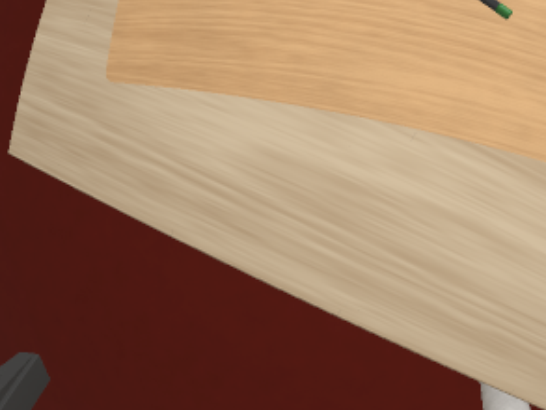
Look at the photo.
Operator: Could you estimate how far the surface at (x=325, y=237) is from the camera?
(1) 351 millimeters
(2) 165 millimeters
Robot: 1
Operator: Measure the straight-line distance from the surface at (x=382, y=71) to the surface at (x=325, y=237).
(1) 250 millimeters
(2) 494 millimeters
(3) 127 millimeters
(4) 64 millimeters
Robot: 3
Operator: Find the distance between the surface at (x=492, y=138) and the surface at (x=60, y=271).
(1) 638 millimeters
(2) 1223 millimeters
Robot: 2
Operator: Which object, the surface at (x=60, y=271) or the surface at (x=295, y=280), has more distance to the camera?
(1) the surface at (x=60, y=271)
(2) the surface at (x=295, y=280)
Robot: 1
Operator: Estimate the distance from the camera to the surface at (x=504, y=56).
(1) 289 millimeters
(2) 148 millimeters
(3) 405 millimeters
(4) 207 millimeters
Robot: 1
